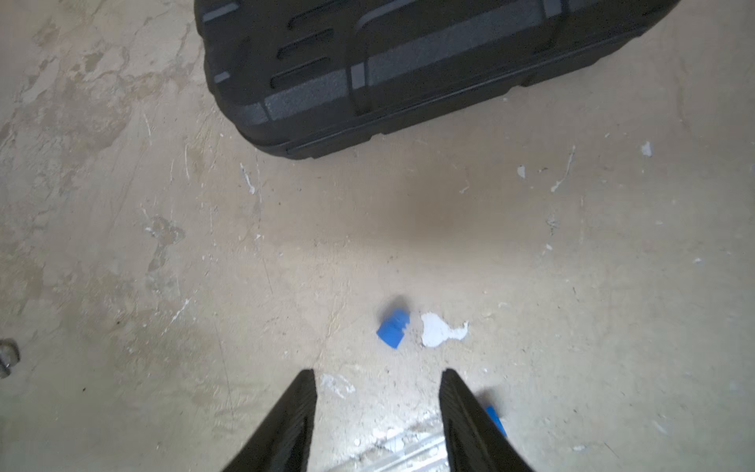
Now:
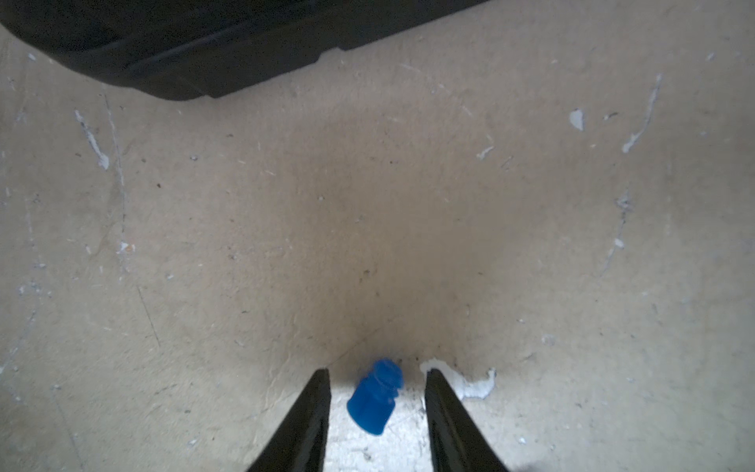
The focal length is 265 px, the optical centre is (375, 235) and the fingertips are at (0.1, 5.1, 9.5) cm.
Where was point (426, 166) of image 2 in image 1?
[428, 197]
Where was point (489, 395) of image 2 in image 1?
[464, 338]
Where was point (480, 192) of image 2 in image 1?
[460, 213]
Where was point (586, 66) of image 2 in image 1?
[527, 140]
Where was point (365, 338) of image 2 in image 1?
[389, 297]
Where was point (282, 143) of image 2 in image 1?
[347, 182]
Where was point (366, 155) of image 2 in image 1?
[394, 190]
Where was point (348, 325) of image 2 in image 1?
[379, 288]
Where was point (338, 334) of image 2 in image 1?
[373, 293]
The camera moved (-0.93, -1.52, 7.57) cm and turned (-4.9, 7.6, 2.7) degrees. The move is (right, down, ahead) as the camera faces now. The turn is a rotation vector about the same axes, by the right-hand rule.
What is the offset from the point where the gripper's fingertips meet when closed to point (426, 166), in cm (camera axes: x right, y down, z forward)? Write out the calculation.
Match in image 1: (428, 197)
Lens distortion: small
Without the rotation = (428, 197) rotated by (4.9, -7.6, -2.7) degrees = (390, 173)
Parallax in x = 390 - 426 = -36 px
Pixels from centre = 390 - 375 = 15 px
Depth = (focal length × move right - pixels from centre × move ahead) / parallax = (265 × (-0.93) - 15 × 7.57) / (-36) = (-246.45 - 113.55) / (-36) = -360 / (-36) = 10.0 cm
Right of the camera ≈ 1.9 cm
Down from the camera ≈ -2.4 cm
Offset = (right, down, depth) - fingertips = (1.9, -2.4, 10.0) - (0.1, 5.1, 9.5) = (1.8, -7.5, 0.5) cm
Between the fingers? no
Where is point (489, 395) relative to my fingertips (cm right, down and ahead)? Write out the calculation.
Match in image 1: (464, 338)
Lens distortion: small
Without the rotation = (464, 338) rotated by (4.9, -7.6, -2.7) degrees = (428, 306)
Parallax in y = 306 - 395 = -89 px
Pixels from centre = 306 - 235 = 71 px
Depth = (focal length × move down - pixels from centre × move ahead) / parallax = (265 × (-1.52) - 71 × 7.57) / (-89) = (-402.8 - 537.47) / (-89) = -940.27 / (-89) = 10.6 cm
Right of the camera ≈ 4.6 cm
Down from the camera ≈ 6.0 cm
Offset = (right, down, depth) - fingertips = (4.6, 6.0, 10.6) - (0.1, 5.1, 9.5) = (4.5, 0.9, 1.1) cm
Between the fingers? maybe
